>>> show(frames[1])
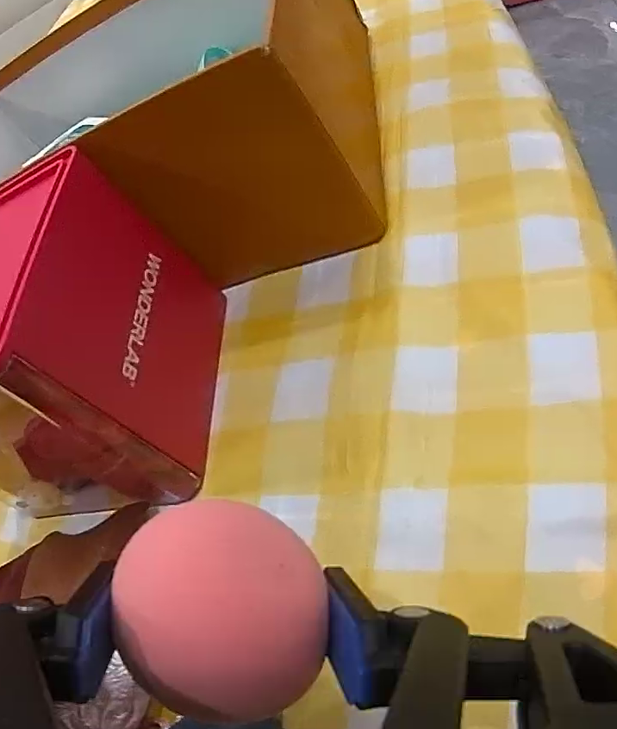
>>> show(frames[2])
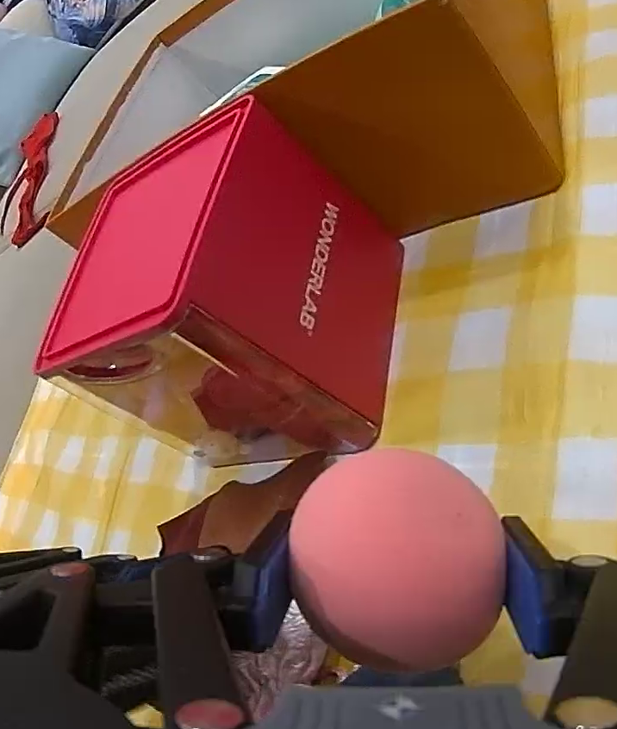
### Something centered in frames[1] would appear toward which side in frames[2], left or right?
Right.

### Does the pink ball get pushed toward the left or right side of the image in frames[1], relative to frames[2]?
Left.

